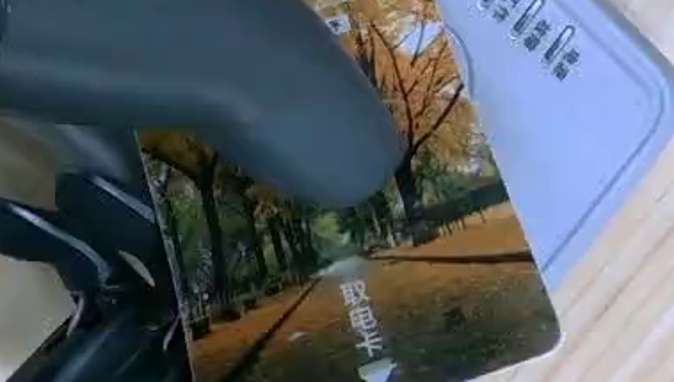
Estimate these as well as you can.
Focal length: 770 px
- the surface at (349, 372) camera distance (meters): 0.121
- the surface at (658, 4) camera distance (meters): 0.166
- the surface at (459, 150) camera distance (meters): 0.132
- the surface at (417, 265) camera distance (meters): 0.125
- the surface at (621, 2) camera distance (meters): 0.165
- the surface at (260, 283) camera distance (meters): 0.124
